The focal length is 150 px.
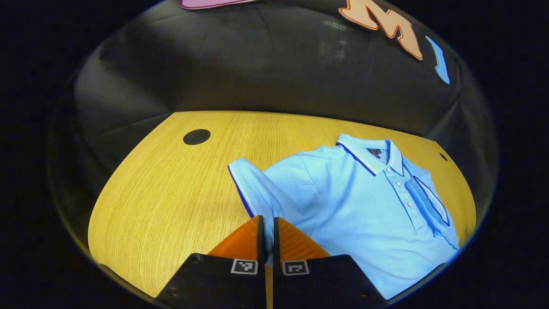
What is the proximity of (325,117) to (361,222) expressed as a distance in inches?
12.56

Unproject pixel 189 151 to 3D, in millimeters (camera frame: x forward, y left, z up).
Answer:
(215, 136, 6)

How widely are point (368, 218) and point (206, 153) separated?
0.25 metres

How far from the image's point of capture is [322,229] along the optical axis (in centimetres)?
14.3

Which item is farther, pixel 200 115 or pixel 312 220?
pixel 200 115

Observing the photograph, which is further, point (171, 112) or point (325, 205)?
point (171, 112)

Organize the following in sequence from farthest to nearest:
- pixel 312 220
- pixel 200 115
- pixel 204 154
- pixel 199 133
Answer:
1. pixel 200 115
2. pixel 199 133
3. pixel 204 154
4. pixel 312 220

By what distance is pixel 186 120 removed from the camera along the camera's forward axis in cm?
30.2

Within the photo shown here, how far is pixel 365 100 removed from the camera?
33.9cm

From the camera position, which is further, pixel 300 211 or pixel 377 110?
pixel 377 110

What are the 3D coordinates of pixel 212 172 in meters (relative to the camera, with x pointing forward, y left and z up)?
(0.188, 0.083, -0.027)

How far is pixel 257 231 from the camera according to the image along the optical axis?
0.352ft

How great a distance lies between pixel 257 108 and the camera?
36.9cm

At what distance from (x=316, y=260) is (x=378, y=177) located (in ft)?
0.69

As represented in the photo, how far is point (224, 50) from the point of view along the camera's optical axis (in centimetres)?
24.4

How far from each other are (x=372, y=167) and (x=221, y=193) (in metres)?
0.24

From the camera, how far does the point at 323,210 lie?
163 mm

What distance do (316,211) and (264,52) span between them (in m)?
0.35

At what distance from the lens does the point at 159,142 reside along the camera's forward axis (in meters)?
0.23

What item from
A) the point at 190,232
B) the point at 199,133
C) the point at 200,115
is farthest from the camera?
the point at 200,115

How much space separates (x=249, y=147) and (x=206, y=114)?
18.6 centimetres

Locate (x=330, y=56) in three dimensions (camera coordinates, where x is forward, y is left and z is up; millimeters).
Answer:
(261, -129, 255)

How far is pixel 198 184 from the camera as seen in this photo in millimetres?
169
